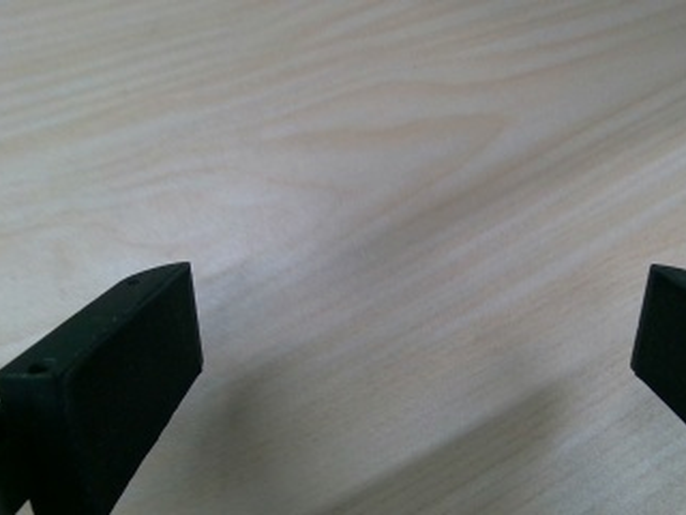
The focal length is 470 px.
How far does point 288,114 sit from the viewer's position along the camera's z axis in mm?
163

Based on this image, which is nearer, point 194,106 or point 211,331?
point 211,331

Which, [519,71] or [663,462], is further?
[519,71]

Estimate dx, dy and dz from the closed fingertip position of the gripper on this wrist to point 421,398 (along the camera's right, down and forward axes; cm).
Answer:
(0.4, 3.1, 1.4)

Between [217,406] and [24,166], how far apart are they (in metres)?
0.099

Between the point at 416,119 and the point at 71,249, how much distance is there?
118 millimetres

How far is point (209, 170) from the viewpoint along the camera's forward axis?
0.153 metres

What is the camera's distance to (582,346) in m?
0.132

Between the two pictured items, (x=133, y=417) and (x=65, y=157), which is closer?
(x=133, y=417)

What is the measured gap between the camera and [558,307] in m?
0.137

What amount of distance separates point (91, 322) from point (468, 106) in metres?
0.143

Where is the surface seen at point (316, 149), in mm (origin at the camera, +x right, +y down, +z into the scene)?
(-9, -36, 158)

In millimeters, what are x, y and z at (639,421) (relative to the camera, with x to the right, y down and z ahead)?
(83, 46, 123)

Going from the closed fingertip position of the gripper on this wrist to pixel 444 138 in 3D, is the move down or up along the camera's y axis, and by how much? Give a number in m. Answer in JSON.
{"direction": "up", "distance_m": 0.049}

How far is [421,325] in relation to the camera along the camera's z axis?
5.29 inches

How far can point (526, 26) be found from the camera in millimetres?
185

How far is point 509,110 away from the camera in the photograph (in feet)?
0.548

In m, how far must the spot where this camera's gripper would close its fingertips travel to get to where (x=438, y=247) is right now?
0.036

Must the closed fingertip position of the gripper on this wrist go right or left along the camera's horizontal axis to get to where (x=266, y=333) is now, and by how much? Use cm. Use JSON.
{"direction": "left", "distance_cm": 3.9}

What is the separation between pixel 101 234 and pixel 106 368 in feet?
0.289

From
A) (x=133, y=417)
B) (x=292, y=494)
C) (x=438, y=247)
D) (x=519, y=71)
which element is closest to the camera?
(x=133, y=417)

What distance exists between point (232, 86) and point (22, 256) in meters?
0.085

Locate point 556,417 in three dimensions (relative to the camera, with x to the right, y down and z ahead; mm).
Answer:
(59, 44, 124)

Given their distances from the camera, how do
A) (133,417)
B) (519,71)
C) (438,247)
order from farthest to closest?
(519,71), (438,247), (133,417)

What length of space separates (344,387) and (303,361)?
0.013 meters

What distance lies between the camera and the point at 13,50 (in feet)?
0.562

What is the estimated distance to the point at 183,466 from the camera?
119mm
